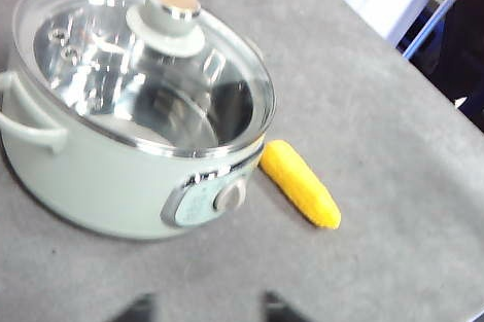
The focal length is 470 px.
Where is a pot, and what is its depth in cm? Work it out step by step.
Location: (113, 161)
Opposite edges: (9, 61), (260, 155)
Size in pixels = √((260 - 9)² + (155 - 61)²) = 268 px
Physical size ≈ 22.4 cm
Distance = focal length · physical size / size in pixels = 470 · 22.4 / 268 = 39.3 cm
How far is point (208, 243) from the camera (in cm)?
49.7
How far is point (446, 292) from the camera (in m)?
0.58
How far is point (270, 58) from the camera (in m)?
0.78
